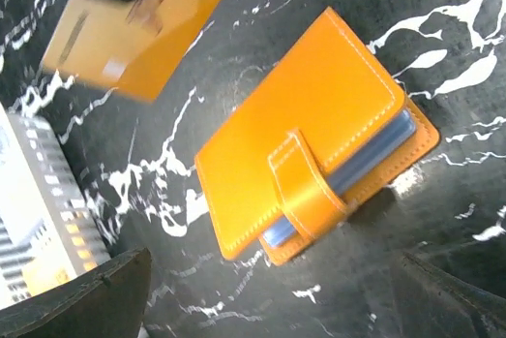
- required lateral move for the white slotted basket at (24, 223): left
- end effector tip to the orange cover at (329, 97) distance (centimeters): 7
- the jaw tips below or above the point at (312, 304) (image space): above
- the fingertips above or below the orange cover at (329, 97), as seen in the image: below
